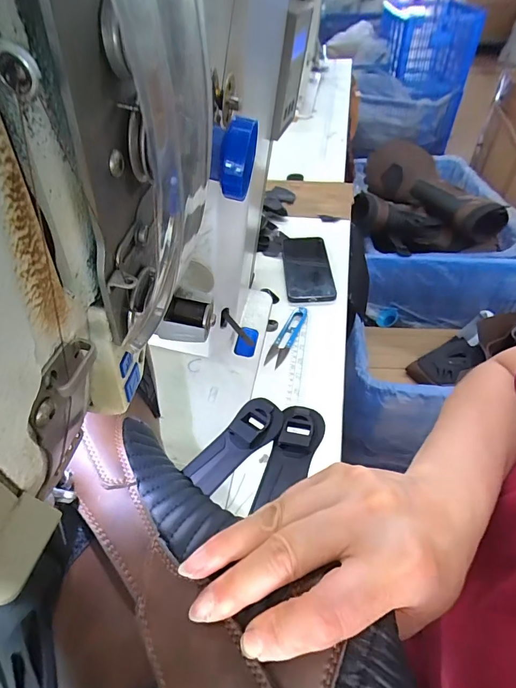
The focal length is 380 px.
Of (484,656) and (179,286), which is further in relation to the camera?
(484,656)

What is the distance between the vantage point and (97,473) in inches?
8.68

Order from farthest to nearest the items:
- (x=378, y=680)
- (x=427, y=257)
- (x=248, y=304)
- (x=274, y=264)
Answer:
1. (x=427, y=257)
2. (x=274, y=264)
3. (x=248, y=304)
4. (x=378, y=680)

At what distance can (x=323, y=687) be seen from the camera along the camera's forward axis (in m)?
0.14

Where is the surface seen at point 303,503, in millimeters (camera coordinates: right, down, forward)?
(22, 76, 183)

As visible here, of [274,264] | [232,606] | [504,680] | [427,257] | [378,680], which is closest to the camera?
[378,680]

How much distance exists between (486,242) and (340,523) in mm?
1116

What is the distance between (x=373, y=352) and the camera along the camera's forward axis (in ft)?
3.43

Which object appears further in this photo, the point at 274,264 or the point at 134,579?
the point at 274,264

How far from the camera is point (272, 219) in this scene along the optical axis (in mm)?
780

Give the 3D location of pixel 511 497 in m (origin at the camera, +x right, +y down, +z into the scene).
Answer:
(0.166, 0.100, 0.250)

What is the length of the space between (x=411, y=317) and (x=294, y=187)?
507 mm

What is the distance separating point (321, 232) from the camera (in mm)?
814

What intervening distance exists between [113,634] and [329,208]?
2.739 feet

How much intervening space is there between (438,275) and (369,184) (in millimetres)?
387

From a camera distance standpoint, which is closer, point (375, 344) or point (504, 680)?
point (504, 680)

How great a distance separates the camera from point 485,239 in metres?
1.05

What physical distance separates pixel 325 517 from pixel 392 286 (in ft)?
3.15

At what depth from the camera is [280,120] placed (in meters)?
0.42

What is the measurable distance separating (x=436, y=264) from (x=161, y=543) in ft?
3.32

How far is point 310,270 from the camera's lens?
0.65 metres

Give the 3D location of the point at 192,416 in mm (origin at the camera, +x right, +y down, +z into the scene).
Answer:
(-78, 87, 460)

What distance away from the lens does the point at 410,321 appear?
1122mm
